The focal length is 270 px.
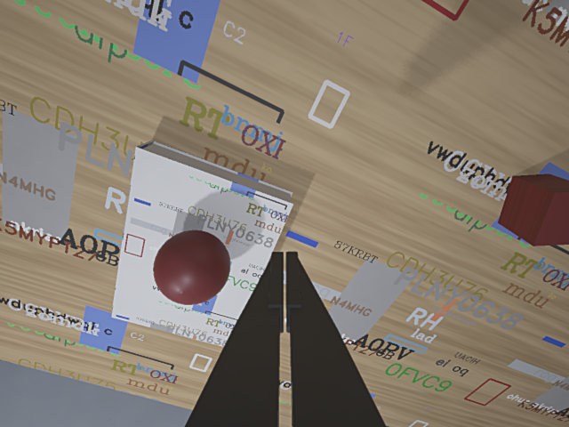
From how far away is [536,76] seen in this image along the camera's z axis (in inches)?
7.81

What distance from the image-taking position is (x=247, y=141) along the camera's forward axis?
0.221m

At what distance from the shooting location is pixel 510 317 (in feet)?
0.994

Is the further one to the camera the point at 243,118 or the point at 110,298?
the point at 110,298

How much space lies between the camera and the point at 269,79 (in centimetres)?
20.1

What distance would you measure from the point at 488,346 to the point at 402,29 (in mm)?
361

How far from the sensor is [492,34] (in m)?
0.187

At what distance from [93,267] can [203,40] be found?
0.798ft

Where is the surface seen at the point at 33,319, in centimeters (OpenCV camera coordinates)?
(-29.2, 12.3, 31.0)

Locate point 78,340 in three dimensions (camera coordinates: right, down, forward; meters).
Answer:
(-0.250, 0.154, 0.324)

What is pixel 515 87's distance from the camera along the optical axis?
0.202 m

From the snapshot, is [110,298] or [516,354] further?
[516,354]

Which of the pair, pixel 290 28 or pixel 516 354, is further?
pixel 516 354

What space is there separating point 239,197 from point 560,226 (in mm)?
251

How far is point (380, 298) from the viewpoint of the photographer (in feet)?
0.959

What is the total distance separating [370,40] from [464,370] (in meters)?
0.398

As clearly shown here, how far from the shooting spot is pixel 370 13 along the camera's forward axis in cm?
18.3
